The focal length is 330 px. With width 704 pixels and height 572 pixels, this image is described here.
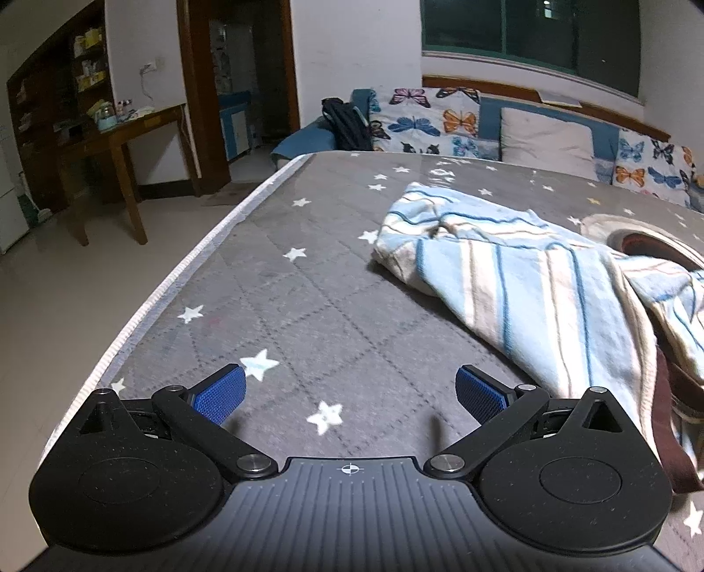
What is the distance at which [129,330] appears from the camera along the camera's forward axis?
0.726 feet

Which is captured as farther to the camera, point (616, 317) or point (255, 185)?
point (255, 185)

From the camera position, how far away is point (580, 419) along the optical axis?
6.8 centimetres

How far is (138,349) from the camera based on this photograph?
0.680 ft

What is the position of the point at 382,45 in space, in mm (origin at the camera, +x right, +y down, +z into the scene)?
(186, -1484, 1597)

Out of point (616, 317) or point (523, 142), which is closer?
point (616, 317)

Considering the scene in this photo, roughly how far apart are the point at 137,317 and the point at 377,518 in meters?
0.264

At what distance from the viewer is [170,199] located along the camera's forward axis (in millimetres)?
2398

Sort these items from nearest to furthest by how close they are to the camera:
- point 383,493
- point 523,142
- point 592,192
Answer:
1. point 383,493
2. point 592,192
3. point 523,142

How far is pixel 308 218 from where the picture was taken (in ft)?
1.166

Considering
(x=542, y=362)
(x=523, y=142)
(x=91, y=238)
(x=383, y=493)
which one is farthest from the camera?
(x=91, y=238)

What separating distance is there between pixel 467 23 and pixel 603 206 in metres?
2.542

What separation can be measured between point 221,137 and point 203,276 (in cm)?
260.2

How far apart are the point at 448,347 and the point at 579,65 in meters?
3.180

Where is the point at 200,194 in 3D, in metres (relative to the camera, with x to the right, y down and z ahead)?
(-1.216, -0.764, 2.372)

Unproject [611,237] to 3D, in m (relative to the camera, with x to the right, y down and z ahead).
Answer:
(0.328, -0.065, 0.316)

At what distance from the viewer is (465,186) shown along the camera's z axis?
17.06 inches

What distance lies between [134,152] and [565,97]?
3.427 metres

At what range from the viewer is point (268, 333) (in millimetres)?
219

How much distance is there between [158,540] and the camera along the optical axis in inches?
1.32

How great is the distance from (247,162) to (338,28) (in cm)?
175.6

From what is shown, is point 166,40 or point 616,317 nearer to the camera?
point 616,317

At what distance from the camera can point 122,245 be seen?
6.061 ft
